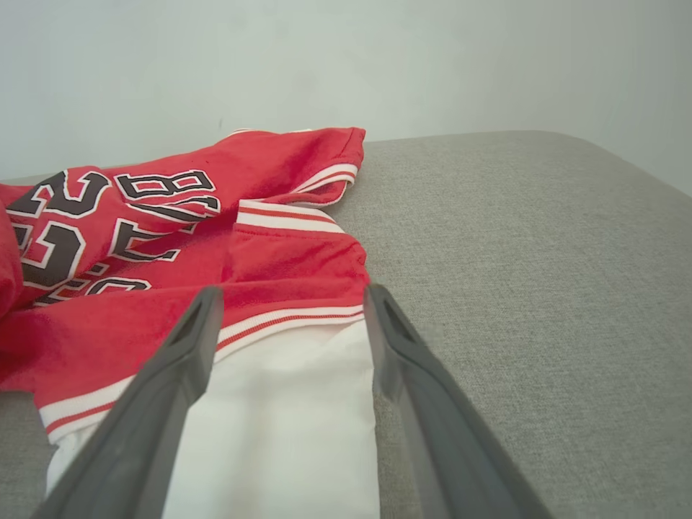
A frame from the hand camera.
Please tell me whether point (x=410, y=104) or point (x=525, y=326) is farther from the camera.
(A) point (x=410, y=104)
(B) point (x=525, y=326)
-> (A) point (x=410, y=104)
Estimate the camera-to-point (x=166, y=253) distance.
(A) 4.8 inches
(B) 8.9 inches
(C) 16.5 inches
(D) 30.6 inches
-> (B) 8.9 inches
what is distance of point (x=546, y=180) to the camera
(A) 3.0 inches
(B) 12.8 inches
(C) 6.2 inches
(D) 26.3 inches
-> (B) 12.8 inches
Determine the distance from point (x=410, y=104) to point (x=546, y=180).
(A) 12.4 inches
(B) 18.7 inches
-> (A) 12.4 inches
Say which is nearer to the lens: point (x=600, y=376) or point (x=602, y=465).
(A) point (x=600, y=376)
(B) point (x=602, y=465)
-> (B) point (x=602, y=465)
